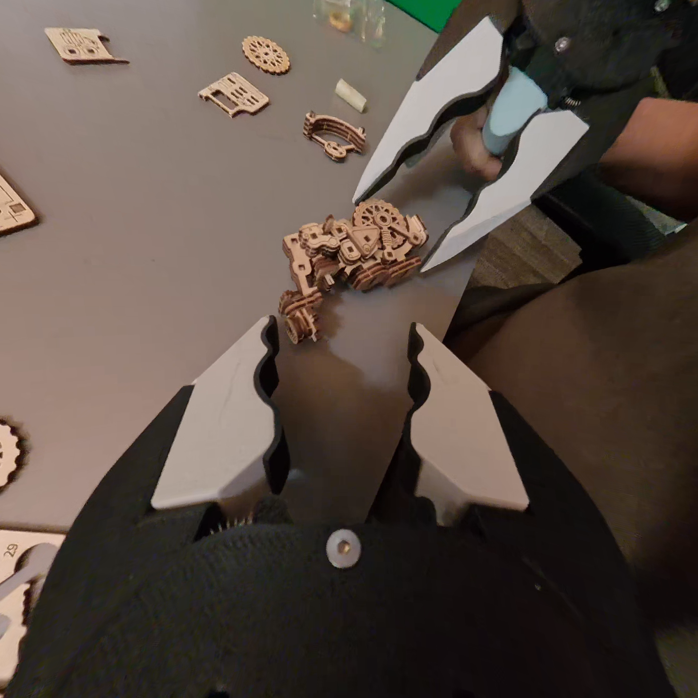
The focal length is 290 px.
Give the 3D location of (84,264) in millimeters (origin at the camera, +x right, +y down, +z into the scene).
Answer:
(-122, -39, 135)

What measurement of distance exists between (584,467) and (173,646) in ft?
0.519

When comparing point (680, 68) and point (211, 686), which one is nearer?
point (211, 686)

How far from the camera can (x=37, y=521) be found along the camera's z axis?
0.342 ft

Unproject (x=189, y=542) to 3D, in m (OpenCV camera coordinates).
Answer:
(-0.030, 0.036, 0.054)

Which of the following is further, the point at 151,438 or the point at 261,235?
the point at 261,235

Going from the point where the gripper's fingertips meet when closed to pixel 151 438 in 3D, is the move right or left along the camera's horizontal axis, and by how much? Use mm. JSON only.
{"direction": "left", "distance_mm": 50}

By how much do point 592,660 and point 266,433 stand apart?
0.068 meters

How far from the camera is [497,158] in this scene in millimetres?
206

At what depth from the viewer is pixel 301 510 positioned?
0.444 ft

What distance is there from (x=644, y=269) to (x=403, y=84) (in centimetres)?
26.3

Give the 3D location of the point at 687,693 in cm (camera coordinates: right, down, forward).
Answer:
(10.2, 10.4, 8.8)

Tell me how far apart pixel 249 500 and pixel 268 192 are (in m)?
0.179

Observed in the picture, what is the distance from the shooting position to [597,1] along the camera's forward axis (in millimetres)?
133

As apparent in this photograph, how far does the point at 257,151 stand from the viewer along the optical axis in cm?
19.0

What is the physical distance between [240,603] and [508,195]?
19.0 centimetres

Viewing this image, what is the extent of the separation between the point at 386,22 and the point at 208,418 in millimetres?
422

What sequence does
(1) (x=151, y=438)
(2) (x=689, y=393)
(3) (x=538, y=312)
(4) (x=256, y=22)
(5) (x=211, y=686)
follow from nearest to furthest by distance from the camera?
(5) (x=211, y=686) → (1) (x=151, y=438) → (2) (x=689, y=393) → (3) (x=538, y=312) → (4) (x=256, y=22)

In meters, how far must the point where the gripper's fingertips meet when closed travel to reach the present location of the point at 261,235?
0.076

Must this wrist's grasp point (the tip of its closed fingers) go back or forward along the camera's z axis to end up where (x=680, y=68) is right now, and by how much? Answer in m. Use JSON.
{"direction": "forward", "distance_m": 1.198}

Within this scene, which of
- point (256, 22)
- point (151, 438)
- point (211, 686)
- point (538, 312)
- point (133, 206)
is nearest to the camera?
point (211, 686)

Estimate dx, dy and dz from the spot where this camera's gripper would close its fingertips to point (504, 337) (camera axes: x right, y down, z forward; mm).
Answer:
(108, 6, 51)

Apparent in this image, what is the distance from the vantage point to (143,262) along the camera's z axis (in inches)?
5.68

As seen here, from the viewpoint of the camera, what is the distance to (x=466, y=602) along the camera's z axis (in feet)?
0.145

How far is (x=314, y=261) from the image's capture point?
0.493 ft

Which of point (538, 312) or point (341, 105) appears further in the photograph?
point (341, 105)

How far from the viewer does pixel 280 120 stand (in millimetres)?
206
